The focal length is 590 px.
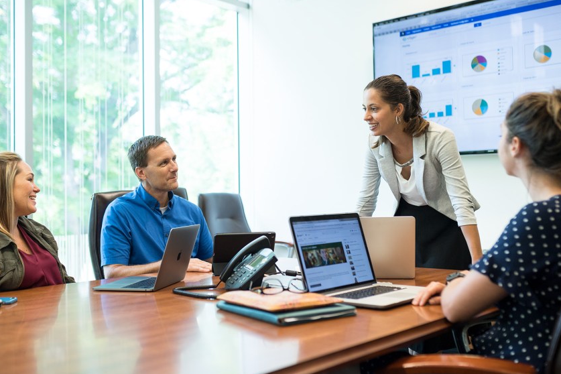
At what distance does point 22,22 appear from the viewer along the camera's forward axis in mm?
3798

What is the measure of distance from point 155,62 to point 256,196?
4.87 feet

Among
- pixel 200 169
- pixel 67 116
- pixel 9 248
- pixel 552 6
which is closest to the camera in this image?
pixel 9 248

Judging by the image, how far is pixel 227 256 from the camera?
2.27 m

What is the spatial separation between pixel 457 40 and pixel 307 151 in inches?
59.9

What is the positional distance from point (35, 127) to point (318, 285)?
9.32 ft

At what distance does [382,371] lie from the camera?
1.33 m

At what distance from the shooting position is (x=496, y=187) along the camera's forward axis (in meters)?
3.67

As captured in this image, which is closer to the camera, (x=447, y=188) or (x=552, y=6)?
(x=447, y=188)

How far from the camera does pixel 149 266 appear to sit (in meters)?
2.51

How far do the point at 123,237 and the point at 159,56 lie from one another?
237 cm

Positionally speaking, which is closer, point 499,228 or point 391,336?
point 391,336

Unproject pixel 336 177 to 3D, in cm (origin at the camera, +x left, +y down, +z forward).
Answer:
(-44, -7, 460)

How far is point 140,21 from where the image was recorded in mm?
4616

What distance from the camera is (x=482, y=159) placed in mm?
3715

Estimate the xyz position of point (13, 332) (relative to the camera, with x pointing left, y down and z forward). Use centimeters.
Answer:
(64, 35, 140)

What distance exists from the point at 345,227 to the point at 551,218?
799mm

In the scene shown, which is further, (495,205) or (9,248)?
(495,205)

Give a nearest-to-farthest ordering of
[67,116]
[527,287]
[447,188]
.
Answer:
[527,287], [447,188], [67,116]

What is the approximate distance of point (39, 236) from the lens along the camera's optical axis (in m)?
2.39

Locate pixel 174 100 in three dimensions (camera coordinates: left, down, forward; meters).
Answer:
(0.88, -0.72, 4.86)

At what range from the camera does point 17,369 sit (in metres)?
1.10

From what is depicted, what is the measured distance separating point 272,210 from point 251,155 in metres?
0.58
